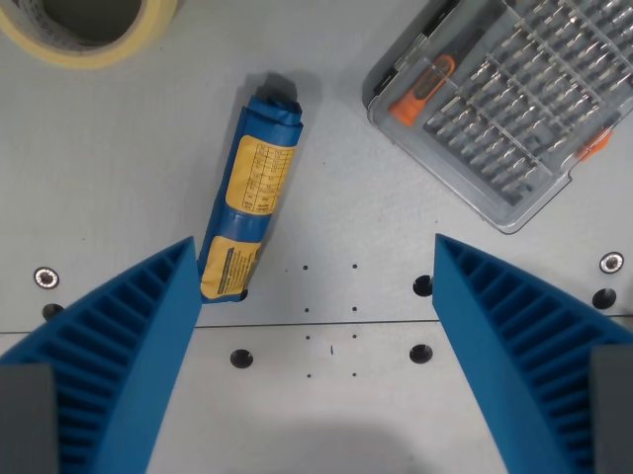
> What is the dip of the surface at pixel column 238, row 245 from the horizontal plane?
12°.
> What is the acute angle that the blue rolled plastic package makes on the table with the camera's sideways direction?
71°.
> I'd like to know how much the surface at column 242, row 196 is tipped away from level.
8°.
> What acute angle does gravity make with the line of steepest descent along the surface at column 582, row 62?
85°.
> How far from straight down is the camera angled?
26°.
